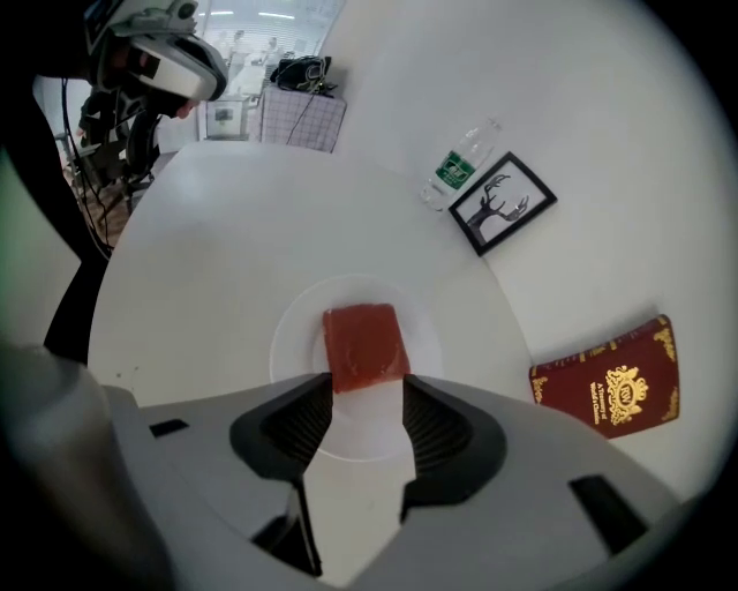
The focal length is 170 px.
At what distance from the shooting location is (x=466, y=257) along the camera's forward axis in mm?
313

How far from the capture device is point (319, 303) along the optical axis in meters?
0.142

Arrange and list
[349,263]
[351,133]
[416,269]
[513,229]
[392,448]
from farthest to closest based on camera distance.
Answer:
[351,133], [513,229], [416,269], [349,263], [392,448]

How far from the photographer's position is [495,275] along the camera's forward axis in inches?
13.33

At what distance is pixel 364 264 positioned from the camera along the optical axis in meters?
0.193

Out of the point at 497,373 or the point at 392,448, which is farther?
the point at 497,373

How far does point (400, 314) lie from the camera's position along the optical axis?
174 millimetres

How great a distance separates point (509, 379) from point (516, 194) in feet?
1.137

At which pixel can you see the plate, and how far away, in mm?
(293, 335), 122 mm

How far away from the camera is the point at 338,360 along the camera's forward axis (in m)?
0.113

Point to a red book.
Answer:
(611,388)

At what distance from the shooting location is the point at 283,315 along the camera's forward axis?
0.423ft

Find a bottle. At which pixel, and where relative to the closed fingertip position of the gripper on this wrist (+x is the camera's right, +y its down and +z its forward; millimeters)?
[461,163], offset (176, -286, 152)

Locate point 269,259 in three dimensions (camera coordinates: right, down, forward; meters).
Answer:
(-0.094, -0.028, 0.147)

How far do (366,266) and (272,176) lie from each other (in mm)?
191

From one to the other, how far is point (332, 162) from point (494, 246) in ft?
1.206

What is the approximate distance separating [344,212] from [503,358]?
1.074 feet

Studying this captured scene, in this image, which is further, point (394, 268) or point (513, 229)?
point (513, 229)

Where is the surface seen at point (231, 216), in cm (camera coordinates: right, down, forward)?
(-14.9, -7.8, 14.9)

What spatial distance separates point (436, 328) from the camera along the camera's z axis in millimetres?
196
